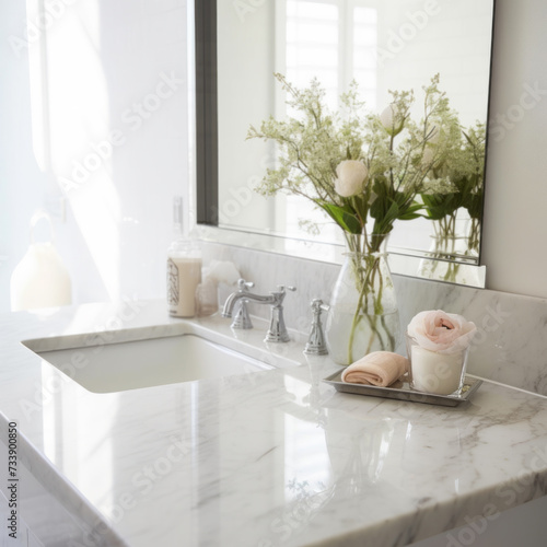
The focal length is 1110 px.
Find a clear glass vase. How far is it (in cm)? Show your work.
Position in the image: (363, 305)
Opposite edges: (353, 361), (374, 236)
Apparent size = sqrt((374 - 353)^2 + (361 - 236)^2) = 127 px
True size ≈ 20.8 cm
Depth = focal length * true size / apparent size = 1110 * 20.8 / 127 = 181.8 cm
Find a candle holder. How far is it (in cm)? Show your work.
Position in the image: (437, 369)
Opposite edges: (408, 358), (464, 380)
Apparent size = sqrt((464 - 408)^2 + (380 - 358)^2) = 60 px
True size ≈ 8.8 cm
Depth = focal length * true size / apparent size = 1110 * 8.8 / 60 = 162.8 cm
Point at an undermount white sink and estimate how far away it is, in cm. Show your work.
Position in the image: (150, 362)
Opposite edges: (45, 360), (272, 367)
Apparent size = sqrt((272 - 45)^2 + (367 - 360)^2) = 227 px
True size ≈ 44.5 cm
Depth = focal length * true size / apparent size = 1110 * 44.5 / 227 = 217.6 cm
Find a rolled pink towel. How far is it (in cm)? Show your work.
Position in the image: (376, 369)
Opposite edges: (341, 375), (408, 363)
Apparent size = sqrt((408 - 341)^2 + (375 - 363)^2) = 68 px
True size ≈ 10.3 cm
Depth = focal length * true size / apparent size = 1110 * 10.3 / 68 = 168.1 cm
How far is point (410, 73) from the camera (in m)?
1.868
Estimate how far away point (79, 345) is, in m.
2.099
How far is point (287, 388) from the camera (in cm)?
172.7
